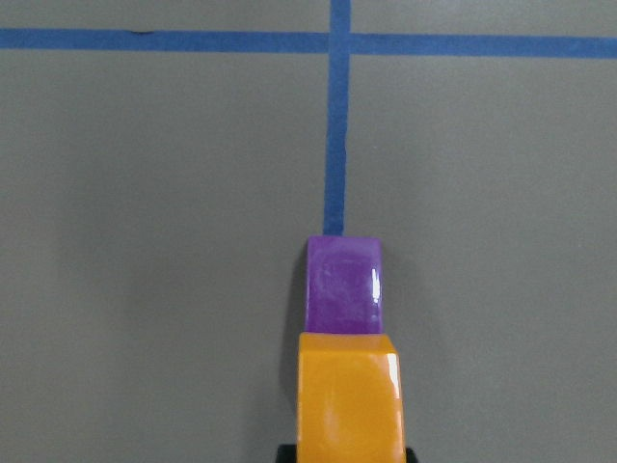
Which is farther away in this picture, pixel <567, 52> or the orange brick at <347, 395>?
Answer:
Pixel <567, 52>.
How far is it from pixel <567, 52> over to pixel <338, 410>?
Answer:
19.4 centimeters.
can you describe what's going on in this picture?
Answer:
a camera looks down on a plain grey surface marked with two crossing blue lines. an orange block is near the bottom edge, with dark gripper tips just visible beside it. a purple block sits just beyond it, at the end of one of the blue lines.
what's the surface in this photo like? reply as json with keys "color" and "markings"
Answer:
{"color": "grey", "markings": "blue lines"}
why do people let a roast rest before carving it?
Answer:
resting helps the meat hold on to its juices, so it stays moister when you slice it.
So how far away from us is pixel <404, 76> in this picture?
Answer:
21.3 centimeters.
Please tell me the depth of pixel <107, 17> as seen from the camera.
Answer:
21.8 centimeters.
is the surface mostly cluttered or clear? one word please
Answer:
clear
